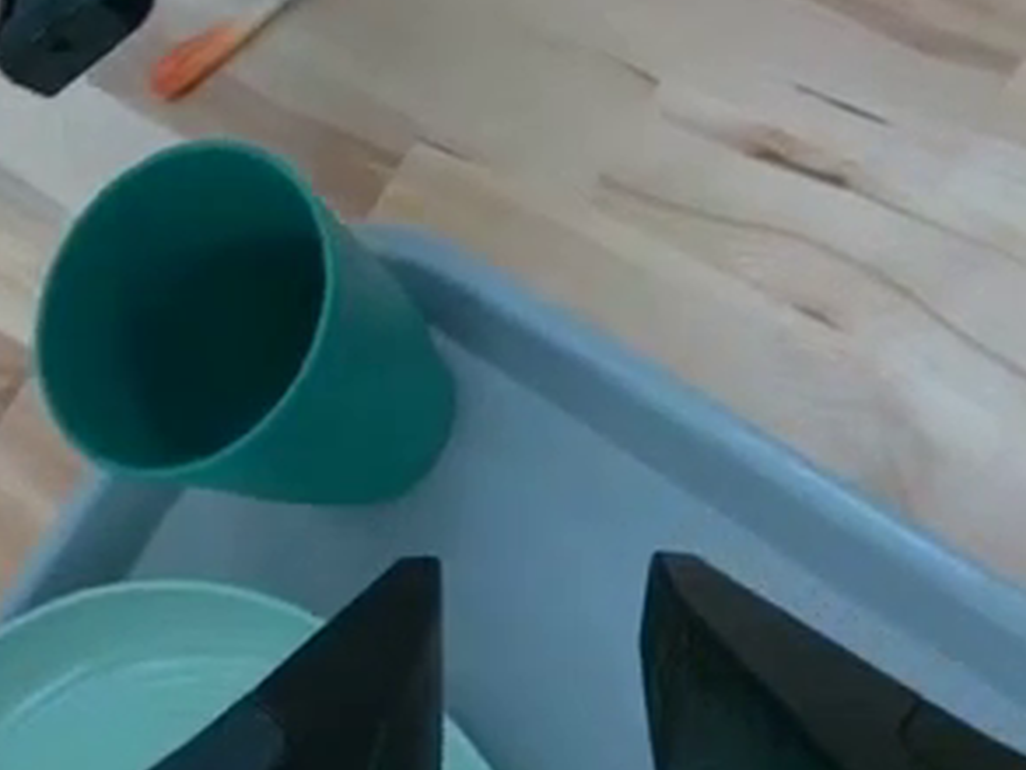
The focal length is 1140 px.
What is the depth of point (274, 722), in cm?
7.1
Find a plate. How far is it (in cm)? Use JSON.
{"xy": [99, 680], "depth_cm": 34.8}
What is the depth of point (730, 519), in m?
0.295
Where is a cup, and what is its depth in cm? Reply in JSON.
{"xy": [239, 369], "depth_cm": 31.3}
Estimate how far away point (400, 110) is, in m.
0.371
